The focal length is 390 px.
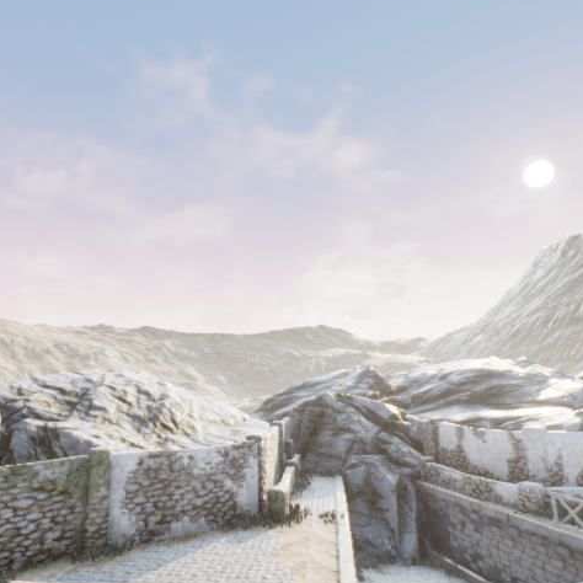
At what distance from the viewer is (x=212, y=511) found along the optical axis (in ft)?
46.1

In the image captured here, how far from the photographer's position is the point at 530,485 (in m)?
15.1

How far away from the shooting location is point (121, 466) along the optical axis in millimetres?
12927

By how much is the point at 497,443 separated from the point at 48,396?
2242cm

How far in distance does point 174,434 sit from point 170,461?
7052 millimetres

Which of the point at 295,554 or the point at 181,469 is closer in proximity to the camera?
the point at 295,554

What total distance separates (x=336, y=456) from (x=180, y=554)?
41.5 ft

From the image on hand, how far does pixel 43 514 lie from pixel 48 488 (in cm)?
76

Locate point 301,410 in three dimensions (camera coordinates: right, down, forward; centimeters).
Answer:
(66, 865, 2711)

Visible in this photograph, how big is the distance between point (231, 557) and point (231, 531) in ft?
7.37

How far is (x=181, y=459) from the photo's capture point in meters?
14.0

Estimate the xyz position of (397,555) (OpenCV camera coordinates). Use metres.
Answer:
(5.09, 12.93, 18.37)

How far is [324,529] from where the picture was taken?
13814mm

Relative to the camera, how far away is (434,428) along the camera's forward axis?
847 inches

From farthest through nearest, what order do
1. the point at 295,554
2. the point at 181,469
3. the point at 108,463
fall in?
the point at 181,469 > the point at 108,463 > the point at 295,554

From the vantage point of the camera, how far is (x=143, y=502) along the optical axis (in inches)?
511

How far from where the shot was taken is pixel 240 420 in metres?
28.7

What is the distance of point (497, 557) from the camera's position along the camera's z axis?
616 inches

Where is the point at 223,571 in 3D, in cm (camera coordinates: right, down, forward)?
(-197, 813, 1063)

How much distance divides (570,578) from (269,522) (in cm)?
1037

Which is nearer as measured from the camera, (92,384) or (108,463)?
(108,463)

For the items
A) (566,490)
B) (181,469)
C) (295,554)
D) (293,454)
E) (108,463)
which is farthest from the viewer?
(293,454)

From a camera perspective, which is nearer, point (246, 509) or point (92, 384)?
point (246, 509)
